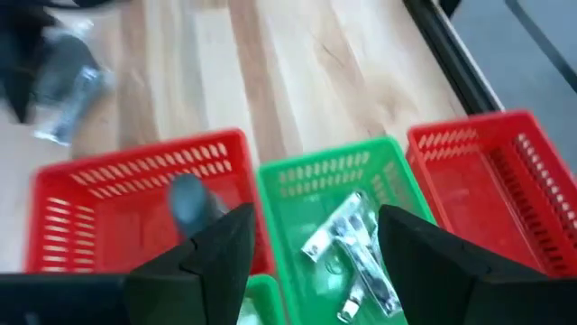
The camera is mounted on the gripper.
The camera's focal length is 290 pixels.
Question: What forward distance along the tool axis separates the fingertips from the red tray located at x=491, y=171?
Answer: about 162 mm

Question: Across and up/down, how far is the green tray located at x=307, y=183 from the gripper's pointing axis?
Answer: right 5 mm, then down 46 mm

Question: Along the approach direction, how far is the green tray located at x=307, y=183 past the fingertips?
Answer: about 129 mm

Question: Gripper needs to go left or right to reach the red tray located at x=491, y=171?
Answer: right

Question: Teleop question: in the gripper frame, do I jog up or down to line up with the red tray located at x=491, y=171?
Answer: down

